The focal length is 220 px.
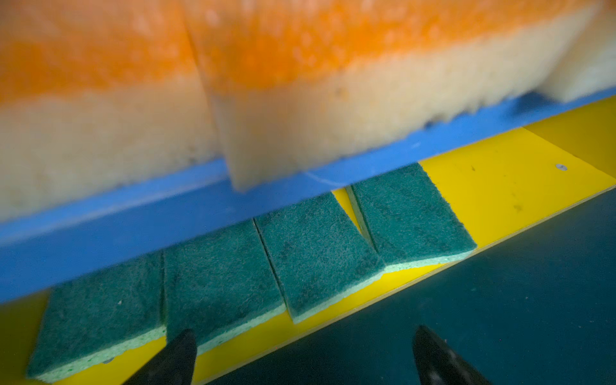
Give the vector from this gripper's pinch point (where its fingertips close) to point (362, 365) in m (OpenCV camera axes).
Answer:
(0.040, 0.041, 0.047)

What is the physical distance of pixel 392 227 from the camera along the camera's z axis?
16.1 centimetres

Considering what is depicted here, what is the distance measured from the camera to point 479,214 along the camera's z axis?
19.5 cm

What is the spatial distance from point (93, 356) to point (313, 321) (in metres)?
0.133

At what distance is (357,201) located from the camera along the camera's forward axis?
0.179 m

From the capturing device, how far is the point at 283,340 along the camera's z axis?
148 mm

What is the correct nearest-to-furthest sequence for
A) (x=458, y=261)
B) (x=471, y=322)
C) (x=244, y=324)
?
(x=244, y=324)
(x=471, y=322)
(x=458, y=261)

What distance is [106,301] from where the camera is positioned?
0.139 metres

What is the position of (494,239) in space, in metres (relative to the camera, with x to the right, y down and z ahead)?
(0.159, 0.020, 0.179)

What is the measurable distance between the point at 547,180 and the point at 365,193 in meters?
0.198

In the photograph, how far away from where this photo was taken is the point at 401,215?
0.167 metres

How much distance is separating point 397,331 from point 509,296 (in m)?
0.093

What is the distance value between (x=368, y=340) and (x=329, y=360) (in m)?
0.030

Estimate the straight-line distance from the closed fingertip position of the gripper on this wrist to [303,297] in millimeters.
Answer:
41

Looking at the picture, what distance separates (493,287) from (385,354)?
0.103m

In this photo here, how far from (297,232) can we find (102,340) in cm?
13.2

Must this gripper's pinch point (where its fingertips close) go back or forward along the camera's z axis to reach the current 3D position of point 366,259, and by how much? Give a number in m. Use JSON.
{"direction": "forward", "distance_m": 0.054}

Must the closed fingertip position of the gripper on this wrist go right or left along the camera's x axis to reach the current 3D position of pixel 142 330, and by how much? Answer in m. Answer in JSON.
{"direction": "left", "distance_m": 0.096}

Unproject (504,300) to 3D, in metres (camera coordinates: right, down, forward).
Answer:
(0.152, 0.060, 0.162)

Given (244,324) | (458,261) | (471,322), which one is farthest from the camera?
(458,261)

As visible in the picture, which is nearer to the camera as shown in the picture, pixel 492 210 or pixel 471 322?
pixel 471 322

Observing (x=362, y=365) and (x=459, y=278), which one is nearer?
(x=362, y=365)

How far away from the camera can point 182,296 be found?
13.7 cm

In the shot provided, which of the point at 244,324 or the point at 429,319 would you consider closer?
the point at 244,324

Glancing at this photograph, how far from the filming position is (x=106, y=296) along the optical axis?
141 millimetres

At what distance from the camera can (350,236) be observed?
159mm

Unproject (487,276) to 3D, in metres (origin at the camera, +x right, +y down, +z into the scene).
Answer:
(0.148, 0.047, 0.173)
